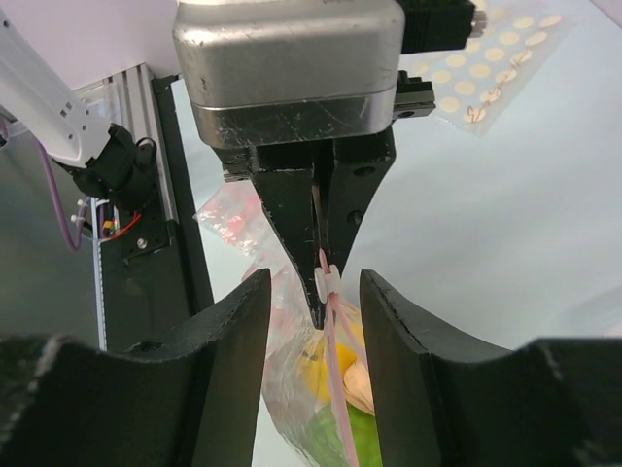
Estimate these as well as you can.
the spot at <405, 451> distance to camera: 3.3 inches
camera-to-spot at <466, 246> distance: 18.6 inches
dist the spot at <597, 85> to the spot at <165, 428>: 27.8 inches
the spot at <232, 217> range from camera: 22.3 inches
